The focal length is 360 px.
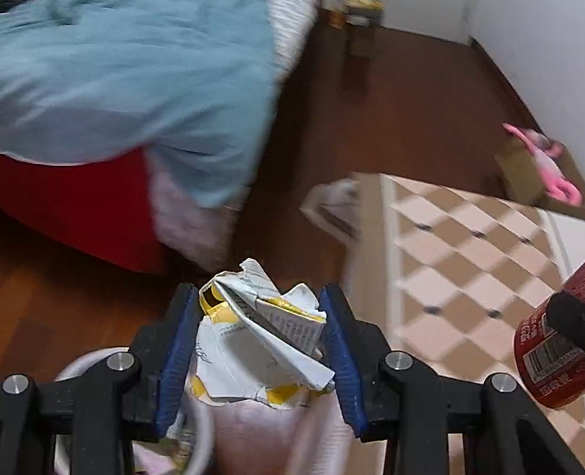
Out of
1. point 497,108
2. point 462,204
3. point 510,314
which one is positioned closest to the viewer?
point 510,314

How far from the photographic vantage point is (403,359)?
82mm

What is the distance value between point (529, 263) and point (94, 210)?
789 mm

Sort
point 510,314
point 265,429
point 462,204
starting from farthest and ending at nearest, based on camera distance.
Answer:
point 265,429 > point 462,204 > point 510,314

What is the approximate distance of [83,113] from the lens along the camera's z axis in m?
0.474

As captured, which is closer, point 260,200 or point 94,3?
point 94,3

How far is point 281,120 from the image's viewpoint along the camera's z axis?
4.433 ft

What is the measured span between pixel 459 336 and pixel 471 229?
0.168 m

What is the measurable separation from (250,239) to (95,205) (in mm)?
438

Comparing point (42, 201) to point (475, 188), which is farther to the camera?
point (475, 188)

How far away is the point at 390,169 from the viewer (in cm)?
121.0

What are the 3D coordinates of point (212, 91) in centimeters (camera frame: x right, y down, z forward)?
(-11.5, -21.2, 48.7)

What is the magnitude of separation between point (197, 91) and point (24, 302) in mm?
775

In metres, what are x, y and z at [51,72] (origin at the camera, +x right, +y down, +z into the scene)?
(-0.399, -0.268, 0.457)

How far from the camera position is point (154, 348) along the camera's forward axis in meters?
0.083

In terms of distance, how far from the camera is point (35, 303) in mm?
783

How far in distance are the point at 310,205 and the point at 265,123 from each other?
190mm

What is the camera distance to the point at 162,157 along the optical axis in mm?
550

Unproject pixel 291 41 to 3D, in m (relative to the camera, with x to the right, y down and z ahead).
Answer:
(0.007, -0.501, 0.833)

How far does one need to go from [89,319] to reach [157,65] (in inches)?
25.19

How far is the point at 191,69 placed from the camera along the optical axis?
0.491 m

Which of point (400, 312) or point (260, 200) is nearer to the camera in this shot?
point (400, 312)

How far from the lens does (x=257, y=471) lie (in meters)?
0.620
